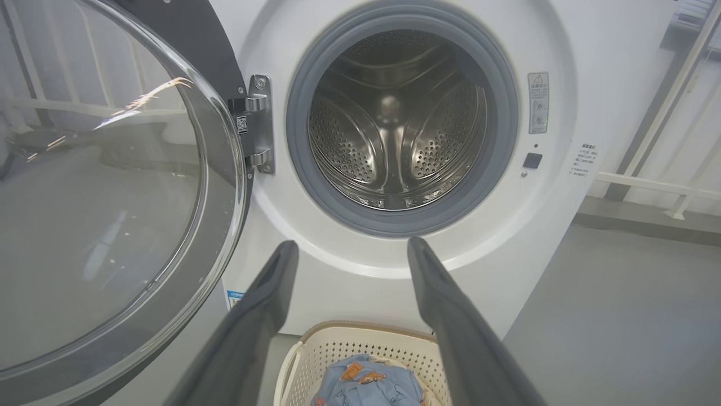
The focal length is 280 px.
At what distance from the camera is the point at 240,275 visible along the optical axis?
498 millimetres

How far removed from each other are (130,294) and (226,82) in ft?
0.752

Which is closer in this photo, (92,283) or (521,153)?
(92,283)

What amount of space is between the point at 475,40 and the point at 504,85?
0.068m

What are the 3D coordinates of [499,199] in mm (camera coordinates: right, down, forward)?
(216, 6, 430)

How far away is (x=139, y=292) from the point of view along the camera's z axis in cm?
25.7

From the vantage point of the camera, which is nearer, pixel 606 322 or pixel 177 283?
pixel 177 283

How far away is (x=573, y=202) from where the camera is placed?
15.97 inches

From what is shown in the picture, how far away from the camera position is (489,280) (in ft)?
1.570

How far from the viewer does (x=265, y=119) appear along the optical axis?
37.1 centimetres

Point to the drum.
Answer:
(395,123)

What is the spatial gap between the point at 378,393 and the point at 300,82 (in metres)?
0.446

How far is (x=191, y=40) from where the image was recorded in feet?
0.786

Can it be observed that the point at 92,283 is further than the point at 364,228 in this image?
No

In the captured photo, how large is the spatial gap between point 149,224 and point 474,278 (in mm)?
468

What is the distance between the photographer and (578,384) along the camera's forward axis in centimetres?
56.5

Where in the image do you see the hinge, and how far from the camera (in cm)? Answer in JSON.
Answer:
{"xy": [261, 123], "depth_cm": 36.7}

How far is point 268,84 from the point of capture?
36.0cm

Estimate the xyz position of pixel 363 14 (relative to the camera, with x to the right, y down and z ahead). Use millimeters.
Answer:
(4, -213, 324)
